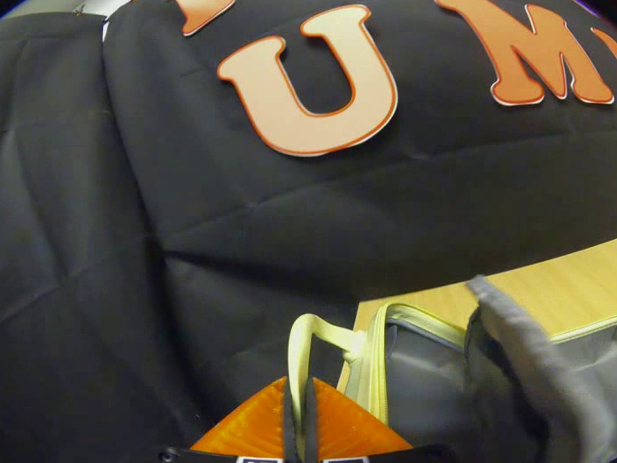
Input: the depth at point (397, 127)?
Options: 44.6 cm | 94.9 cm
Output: 44.6 cm
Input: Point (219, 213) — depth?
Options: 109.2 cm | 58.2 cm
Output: 58.2 cm
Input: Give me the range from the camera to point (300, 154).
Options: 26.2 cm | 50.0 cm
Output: 50.0 cm
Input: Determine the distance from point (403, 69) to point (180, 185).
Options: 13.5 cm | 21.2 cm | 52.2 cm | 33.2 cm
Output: 52.2 cm
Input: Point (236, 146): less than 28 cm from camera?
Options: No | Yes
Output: No
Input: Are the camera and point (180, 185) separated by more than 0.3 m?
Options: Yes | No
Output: Yes
